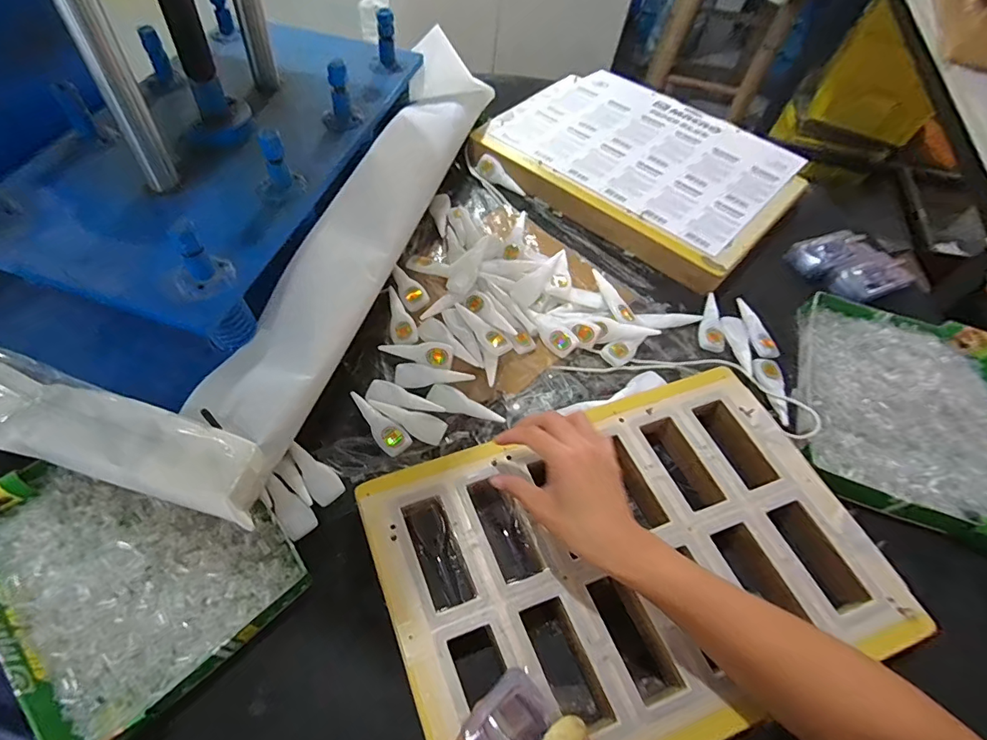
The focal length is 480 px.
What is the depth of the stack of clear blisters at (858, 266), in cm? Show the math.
Edges: (784, 258), (916, 281)
Physical size: about 17.6 cm
Size in pixels = sqrt((916 - 784)^2 + (281 - 258)^2) = 134 px
Depth = focal length * physical size / size in pixels = 480 * 17.6 / 134 = 63.0 cm
